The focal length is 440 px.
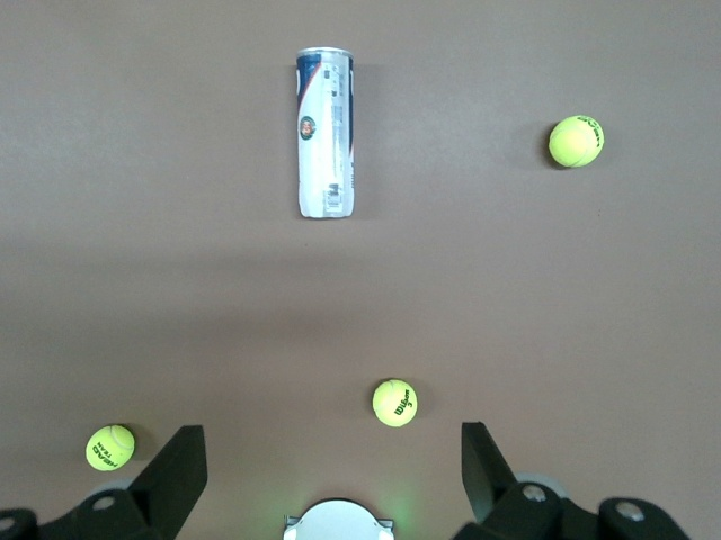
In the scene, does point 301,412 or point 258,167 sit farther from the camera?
point 301,412

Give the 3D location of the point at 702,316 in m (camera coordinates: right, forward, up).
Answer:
(0.516, 0.657, -0.069)

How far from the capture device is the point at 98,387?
71.3 cm

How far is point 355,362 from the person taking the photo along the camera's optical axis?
2.263 ft

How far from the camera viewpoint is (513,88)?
59.8cm

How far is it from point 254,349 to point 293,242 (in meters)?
0.18

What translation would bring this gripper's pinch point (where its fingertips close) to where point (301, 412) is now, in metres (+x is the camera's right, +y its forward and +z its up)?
(-0.090, 0.546, -0.170)

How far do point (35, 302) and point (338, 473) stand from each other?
562 millimetres

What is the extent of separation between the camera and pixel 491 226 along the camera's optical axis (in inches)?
25.15

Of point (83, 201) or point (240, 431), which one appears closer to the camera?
point (83, 201)

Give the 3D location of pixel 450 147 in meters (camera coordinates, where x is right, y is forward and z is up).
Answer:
(0.123, 0.618, 0.176)

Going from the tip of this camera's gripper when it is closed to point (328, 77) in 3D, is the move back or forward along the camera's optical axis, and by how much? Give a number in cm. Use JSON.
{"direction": "forward", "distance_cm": 37.6}

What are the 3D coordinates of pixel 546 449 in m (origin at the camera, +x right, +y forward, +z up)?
(0.302, 0.711, -0.292)

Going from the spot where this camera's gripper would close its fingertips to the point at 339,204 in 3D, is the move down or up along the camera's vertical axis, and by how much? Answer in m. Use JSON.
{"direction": "up", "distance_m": 0.149}

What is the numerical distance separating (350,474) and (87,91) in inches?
28.16

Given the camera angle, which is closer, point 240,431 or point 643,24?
point 643,24

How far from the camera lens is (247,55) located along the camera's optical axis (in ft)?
1.97

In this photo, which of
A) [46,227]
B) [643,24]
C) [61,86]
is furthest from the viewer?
[46,227]

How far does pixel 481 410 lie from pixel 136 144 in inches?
26.18

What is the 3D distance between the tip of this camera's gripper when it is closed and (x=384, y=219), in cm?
49.9

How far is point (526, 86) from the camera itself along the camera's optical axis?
1.959ft

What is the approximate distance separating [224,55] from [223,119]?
0.09 meters

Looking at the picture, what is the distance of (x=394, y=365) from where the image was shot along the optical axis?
0.69 metres

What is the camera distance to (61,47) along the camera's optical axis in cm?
60.5

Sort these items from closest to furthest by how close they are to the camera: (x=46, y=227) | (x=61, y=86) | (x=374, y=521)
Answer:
(x=61, y=86) → (x=46, y=227) → (x=374, y=521)

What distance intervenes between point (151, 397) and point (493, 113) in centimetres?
69.2

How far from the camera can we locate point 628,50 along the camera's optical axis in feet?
1.91
